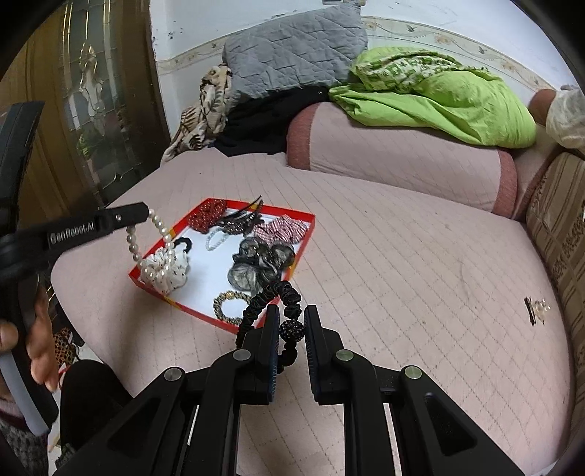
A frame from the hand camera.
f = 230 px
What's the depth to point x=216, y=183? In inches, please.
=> 24.0
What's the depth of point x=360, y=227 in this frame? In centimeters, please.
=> 43.6
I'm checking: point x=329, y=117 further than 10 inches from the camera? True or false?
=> true
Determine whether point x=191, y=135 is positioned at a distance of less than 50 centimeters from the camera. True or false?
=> false
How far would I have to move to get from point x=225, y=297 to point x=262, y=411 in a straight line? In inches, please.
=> 6.6
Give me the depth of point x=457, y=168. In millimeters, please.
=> 477
